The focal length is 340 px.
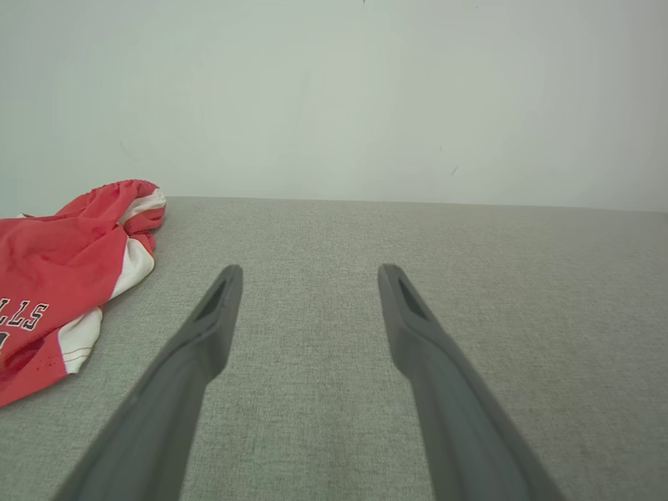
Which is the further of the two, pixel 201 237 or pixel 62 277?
pixel 201 237

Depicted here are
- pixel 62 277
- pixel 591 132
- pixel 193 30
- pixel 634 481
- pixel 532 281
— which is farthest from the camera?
pixel 591 132

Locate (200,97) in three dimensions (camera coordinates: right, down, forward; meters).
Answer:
(-0.216, -0.248, 0.534)

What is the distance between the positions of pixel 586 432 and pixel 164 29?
65.8 centimetres

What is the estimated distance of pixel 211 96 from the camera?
53.4cm

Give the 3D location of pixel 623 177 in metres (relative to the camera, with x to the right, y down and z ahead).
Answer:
(0.522, -0.131, 0.633)

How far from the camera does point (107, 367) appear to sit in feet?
0.650

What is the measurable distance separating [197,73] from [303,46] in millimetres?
170

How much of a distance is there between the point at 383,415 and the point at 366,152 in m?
0.482

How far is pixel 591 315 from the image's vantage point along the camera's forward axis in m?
0.263

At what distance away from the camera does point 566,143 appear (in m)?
0.601

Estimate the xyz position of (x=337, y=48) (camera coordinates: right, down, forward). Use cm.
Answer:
(0.5, -30.4, 51.5)

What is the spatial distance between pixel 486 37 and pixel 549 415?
0.536m

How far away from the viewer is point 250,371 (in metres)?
0.203

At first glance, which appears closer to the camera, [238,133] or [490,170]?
[238,133]

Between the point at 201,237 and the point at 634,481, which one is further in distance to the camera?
the point at 201,237

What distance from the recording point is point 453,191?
0.631 metres

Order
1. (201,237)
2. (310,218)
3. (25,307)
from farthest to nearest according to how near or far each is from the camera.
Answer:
(310,218) → (201,237) → (25,307)

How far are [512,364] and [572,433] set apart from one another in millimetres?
47

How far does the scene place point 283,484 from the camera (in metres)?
0.156

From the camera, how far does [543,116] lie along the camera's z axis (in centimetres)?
57.8

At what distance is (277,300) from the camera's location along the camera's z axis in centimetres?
25.5

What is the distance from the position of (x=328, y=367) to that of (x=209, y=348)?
144mm
